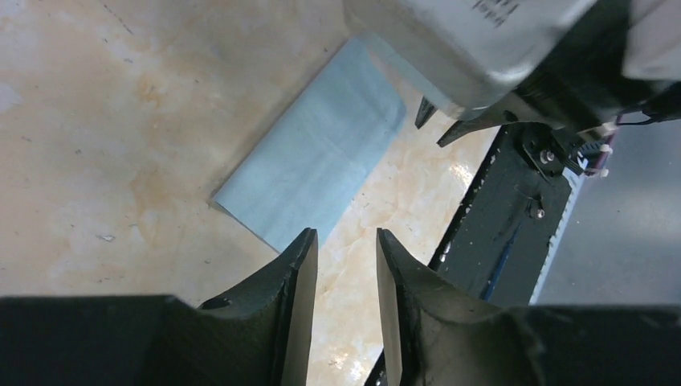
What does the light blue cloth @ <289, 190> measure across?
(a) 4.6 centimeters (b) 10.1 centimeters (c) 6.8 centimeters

(c)

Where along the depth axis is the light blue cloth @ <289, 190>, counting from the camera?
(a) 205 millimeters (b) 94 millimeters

(a)

